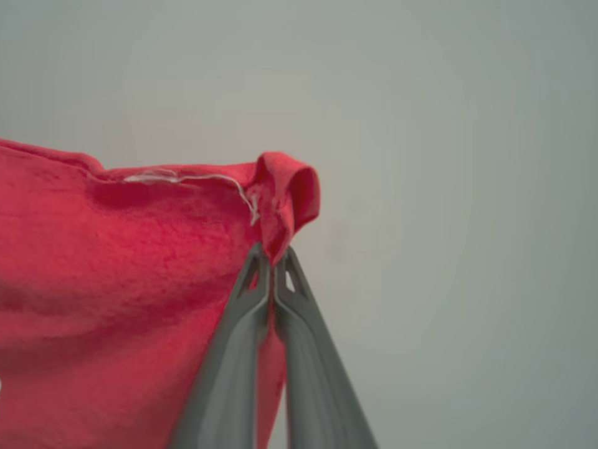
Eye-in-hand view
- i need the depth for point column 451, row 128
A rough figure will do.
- 320 mm.
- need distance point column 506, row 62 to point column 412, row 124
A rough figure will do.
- 99 mm.
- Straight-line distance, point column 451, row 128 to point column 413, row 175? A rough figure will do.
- 56 mm.
